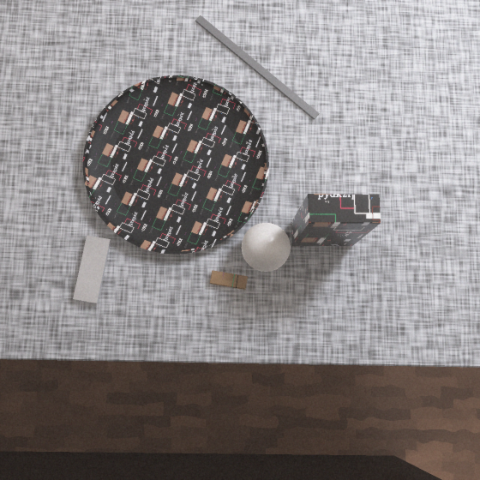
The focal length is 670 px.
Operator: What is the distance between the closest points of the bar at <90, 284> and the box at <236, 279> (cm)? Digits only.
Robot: 14.7
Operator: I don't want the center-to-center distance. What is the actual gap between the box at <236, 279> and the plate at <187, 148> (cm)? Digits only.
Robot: 3.1
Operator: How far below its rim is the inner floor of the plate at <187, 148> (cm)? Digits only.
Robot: 1.7
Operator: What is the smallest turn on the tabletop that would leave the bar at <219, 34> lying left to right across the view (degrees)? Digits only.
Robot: 41
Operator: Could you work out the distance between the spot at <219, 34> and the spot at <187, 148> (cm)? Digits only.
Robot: 18.2
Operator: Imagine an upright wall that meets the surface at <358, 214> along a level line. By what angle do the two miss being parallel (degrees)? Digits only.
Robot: 90
